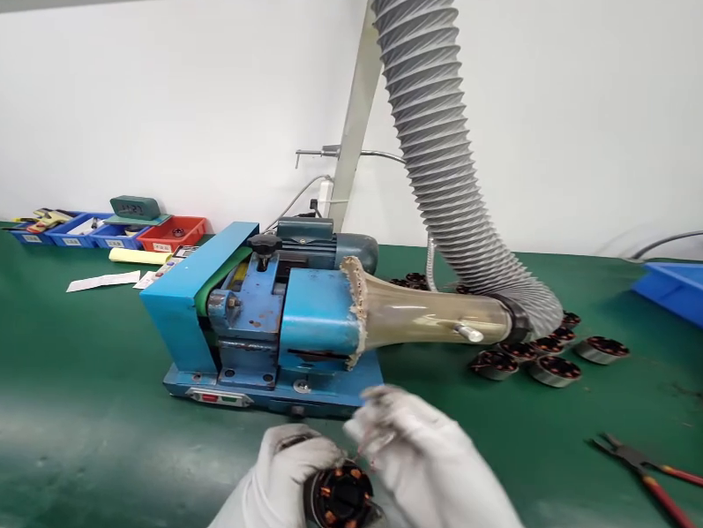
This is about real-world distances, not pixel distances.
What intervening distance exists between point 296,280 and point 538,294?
0.278 metres

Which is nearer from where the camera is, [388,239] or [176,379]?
[176,379]

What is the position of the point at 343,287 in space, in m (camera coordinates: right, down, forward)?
(-0.009, 0.036, 0.331)

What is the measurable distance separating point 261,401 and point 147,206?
2.482 ft

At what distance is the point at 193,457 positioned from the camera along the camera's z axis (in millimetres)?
260

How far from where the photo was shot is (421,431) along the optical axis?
0.655 feet

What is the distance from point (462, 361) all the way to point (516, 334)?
0.680ft

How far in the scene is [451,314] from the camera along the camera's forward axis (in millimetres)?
342

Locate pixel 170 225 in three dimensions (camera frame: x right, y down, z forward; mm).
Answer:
(-550, -167, 742)

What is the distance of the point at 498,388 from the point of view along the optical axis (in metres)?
0.490

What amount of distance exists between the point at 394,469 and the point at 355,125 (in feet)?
2.139

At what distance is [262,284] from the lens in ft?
1.050

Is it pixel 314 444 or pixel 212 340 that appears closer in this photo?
pixel 314 444

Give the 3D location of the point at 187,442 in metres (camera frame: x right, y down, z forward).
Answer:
(-0.186, 0.284, 0.271)

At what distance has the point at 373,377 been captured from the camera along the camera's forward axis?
369mm

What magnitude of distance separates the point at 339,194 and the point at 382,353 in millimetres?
450

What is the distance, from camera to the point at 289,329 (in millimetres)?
256

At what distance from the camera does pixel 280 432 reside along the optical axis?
0.561ft

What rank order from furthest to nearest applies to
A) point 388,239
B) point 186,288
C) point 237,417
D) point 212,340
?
point 388,239, point 237,417, point 212,340, point 186,288

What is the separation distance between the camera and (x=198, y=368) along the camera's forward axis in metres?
0.300

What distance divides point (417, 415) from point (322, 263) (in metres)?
0.313

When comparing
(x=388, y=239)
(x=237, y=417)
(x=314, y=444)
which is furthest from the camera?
(x=388, y=239)

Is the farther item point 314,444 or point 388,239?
point 388,239
